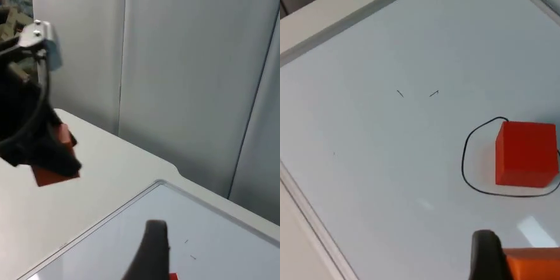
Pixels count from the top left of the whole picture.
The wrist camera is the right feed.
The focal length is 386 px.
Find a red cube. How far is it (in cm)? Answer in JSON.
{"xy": [526, 154], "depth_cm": 35.6}
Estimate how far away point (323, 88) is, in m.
0.443
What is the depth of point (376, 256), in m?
0.372
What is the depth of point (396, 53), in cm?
46.2
